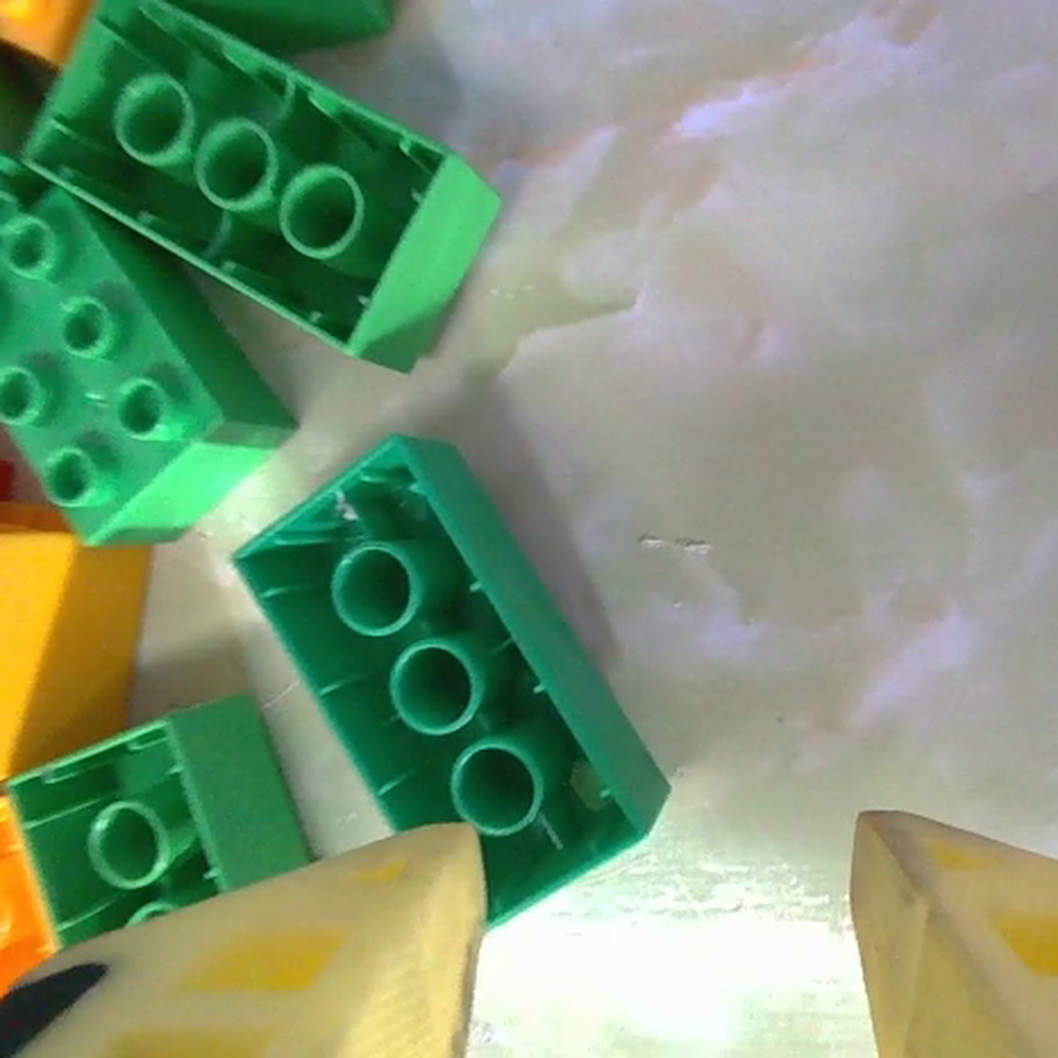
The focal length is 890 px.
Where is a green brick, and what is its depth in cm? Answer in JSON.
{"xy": [471, 707], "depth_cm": 12.3}
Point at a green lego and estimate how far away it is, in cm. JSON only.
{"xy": [314, 205], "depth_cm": 12.8}
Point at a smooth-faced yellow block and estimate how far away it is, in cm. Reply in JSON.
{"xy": [26, 614], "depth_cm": 13.1}
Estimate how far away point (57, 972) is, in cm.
6.3
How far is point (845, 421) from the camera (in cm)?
13.2
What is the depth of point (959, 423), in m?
0.129
